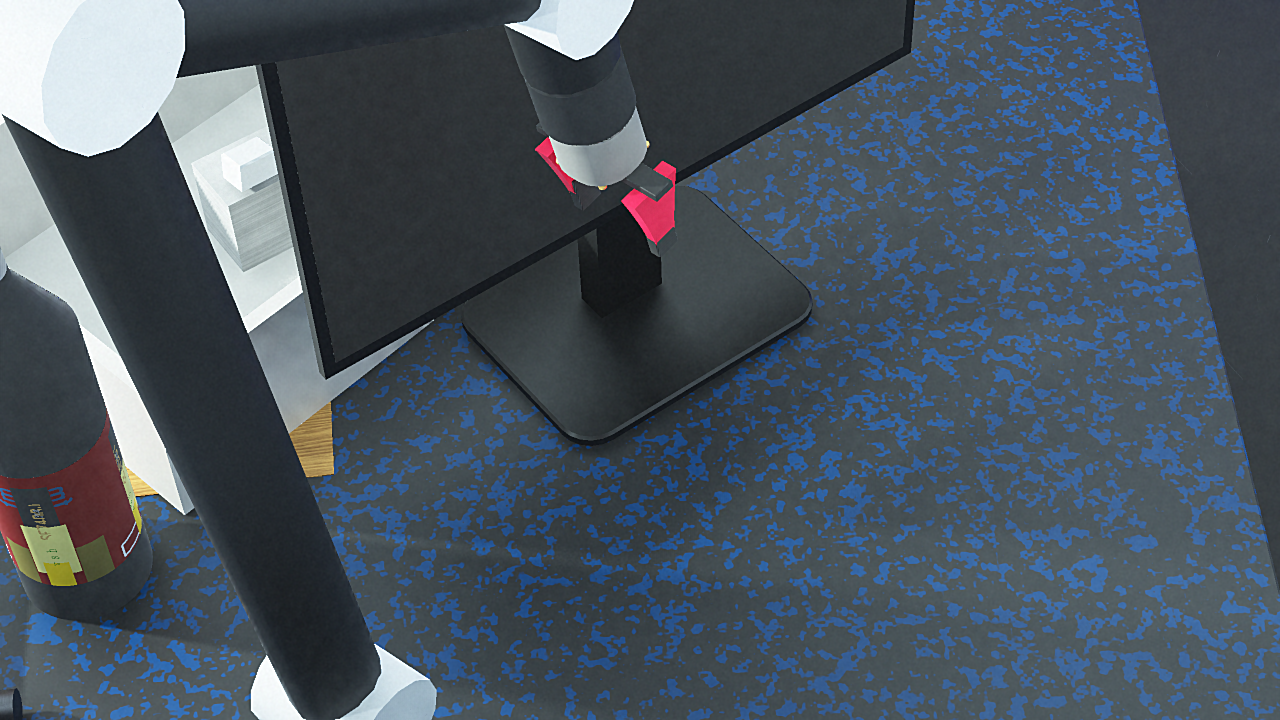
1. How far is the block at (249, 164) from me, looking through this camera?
1.67 meters
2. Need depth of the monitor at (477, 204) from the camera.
1.50 meters
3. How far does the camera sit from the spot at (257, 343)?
1.55 meters
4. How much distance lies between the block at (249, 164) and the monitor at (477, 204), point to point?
0.25 meters
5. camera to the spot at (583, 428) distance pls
1.62 meters
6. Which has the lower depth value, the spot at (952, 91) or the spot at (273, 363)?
the spot at (273, 363)
